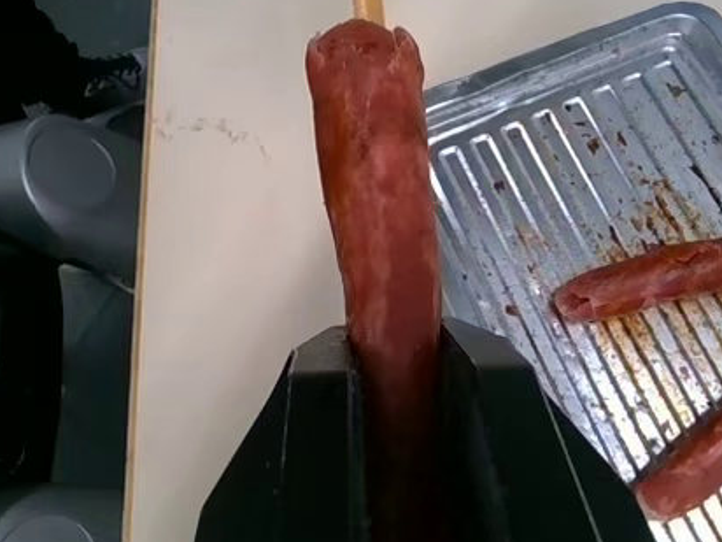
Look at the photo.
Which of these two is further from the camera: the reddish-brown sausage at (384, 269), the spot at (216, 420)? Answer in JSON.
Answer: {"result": "spot at (216, 420)"}
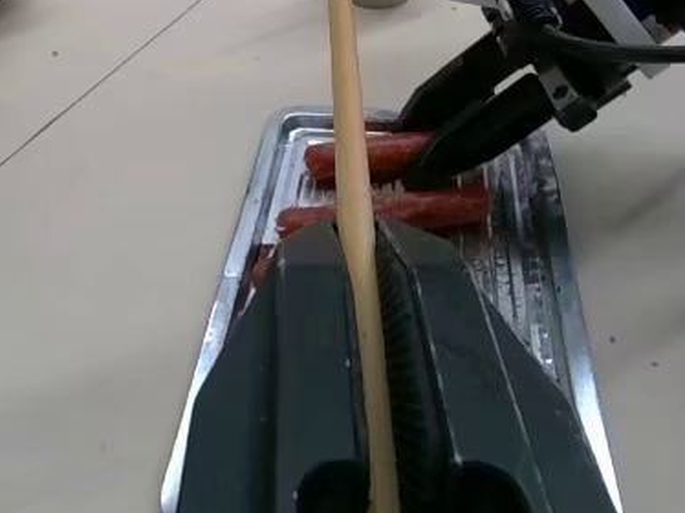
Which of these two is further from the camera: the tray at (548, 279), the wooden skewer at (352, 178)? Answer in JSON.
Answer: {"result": "tray"}
